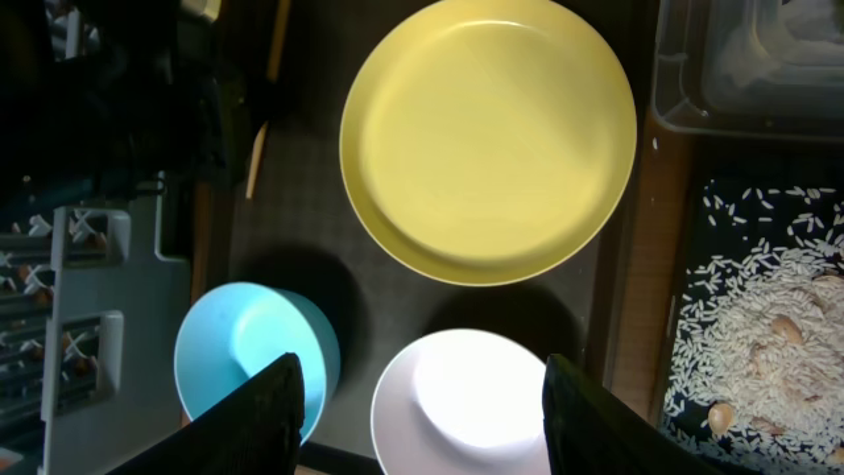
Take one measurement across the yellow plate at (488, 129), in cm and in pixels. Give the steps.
Physical size ≈ 18.5 cm
Edges: (340, 142), (634, 142)
Size in pixels = 634 − 340 = 294 px
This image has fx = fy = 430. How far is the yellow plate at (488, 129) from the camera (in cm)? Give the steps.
Distance = focal length × physical size ÷ size in pixels = 430 × 18.5 ÷ 294 = 27.1 cm
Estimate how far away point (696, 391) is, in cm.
25.3
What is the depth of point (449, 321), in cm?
29.2
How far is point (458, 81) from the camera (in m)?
0.287
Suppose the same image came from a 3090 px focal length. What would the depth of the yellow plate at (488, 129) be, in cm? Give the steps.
Distance = focal length × physical size ÷ size in pixels = 3090 × 18.5 ÷ 294 = 194.4 cm
